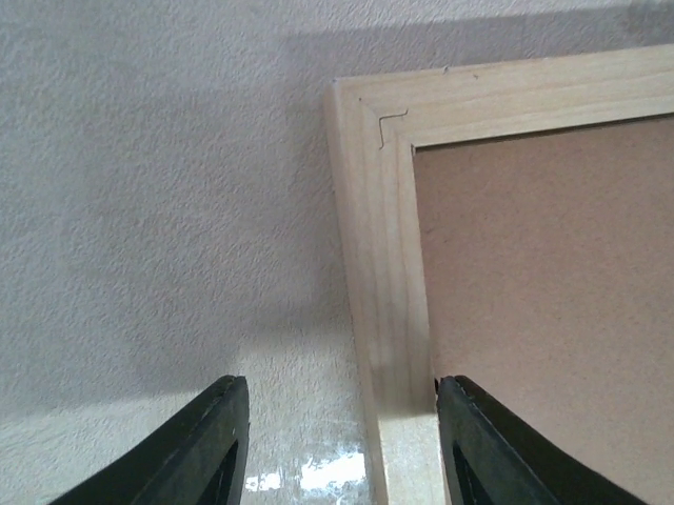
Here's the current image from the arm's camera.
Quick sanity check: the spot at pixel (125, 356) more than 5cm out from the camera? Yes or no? yes
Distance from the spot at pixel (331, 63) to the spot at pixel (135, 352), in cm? Around 8.3cm, point to point.
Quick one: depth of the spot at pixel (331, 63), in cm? 9.6cm, roughly.
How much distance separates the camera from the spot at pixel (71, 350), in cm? 9.6cm from the camera.
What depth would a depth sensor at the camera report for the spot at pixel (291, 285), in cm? That's 10.2cm.
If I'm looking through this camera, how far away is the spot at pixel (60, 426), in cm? Roughly 9.8cm from the viewpoint.
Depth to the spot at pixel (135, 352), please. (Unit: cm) Depth: 9.8cm.
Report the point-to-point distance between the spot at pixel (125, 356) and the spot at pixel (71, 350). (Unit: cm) Somewhere around 1.2cm.
